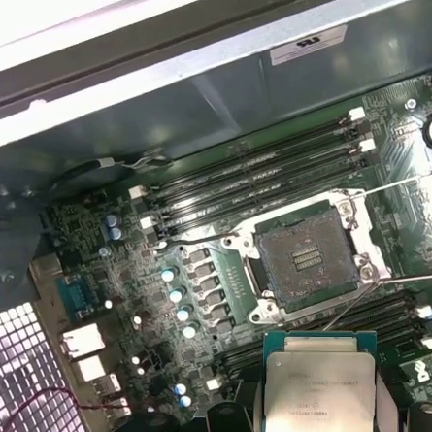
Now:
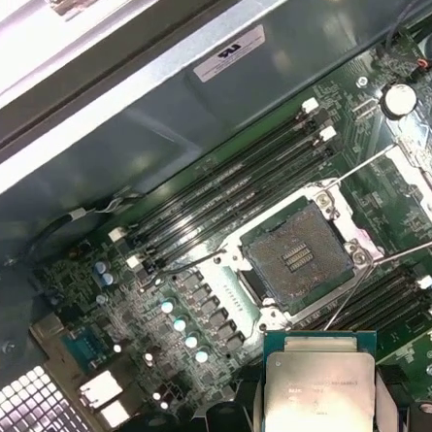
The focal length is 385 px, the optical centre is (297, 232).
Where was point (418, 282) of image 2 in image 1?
[418, 309]
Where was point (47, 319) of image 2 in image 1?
[47, 259]
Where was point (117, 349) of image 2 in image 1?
[108, 305]
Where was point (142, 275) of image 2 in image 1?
[151, 238]
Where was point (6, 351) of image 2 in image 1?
[4, 280]
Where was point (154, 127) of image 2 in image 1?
[211, 97]
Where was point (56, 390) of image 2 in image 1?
[40, 331]
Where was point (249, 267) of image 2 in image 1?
[257, 256]
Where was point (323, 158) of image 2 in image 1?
[355, 168]
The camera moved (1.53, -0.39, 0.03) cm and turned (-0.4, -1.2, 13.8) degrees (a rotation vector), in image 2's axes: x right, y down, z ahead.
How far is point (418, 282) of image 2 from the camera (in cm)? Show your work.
Same point in image 1: (418, 309)
Lens distortion: small
Without the rotation = (418, 309) rotated by (0.4, 1.2, -13.8) degrees = (441, 275)
Shift in x = 441 − 418 = 23 px
Pixels from centre = 441 − 297 = 144 px
Depth = (focal length × move right − pixels from centre × move ahead) / shift = (385 × 1.53 − 144 × 0.03) / 23 = (589.05 − 4.32) / 23 = 584.73 / 23 = 25.4 cm
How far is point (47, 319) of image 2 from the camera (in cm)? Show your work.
Same point in image 1: (47, 259)
Lens distortion: too large to triangulate
Estimated depth ≈ 24.1 cm
